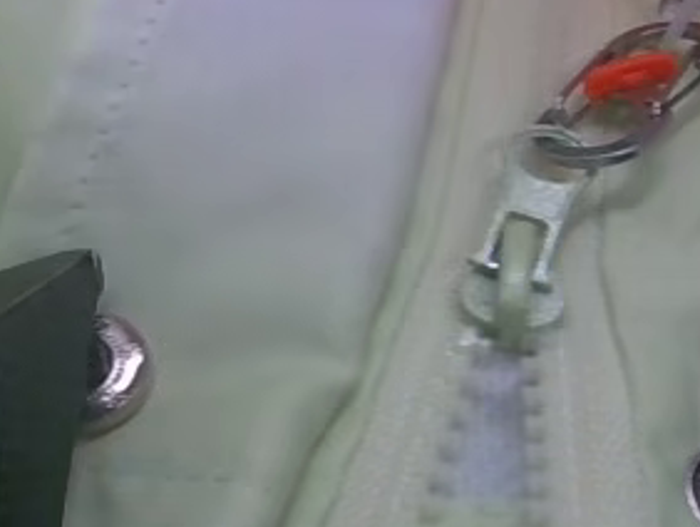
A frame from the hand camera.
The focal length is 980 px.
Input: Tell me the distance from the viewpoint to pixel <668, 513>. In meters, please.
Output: 0.09 m
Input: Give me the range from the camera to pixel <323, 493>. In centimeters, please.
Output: 9 cm
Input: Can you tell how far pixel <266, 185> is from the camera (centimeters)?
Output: 10 cm
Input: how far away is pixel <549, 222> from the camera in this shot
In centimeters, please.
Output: 10 cm
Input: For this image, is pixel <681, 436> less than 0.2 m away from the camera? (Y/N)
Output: Y
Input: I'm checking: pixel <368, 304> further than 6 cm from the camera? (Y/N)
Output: Y
